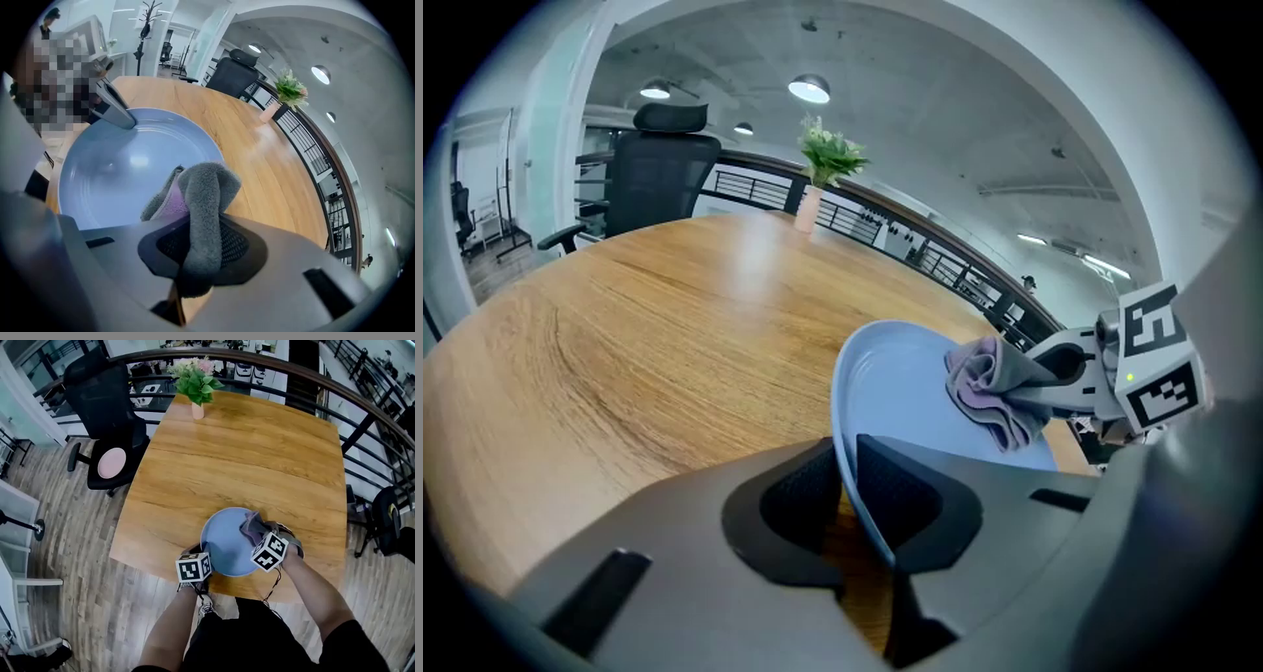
Question: Need depth of the cloth at (989, 390) from the camera. Measure in m. Reply in plain English.
Answer: Somewhere near 0.166 meters.

Question: In this picture, how far from the camera is point (965, 219) (m)? Reply in plain English.
Answer: Roughly 4.344 meters.

Question: So how far away from us is point (859, 510) in this picture (m)? Reply in plain English.
Answer: About 0.083 meters from the camera.

Question: What's farther from the viewpoint: point (748, 425) or point (930, 165)? Reply in plain English.
Answer: Point (930, 165) lies farther out.

Question: Please report the distance between the lens and point (941, 176). Measure in m. Reply in plain English.
Answer: Looks like 3.729 meters.

Question: What depth does the camera see point (973, 408) at (m)? Reply in plain English.
Answer: Somewhere near 0.160 meters.

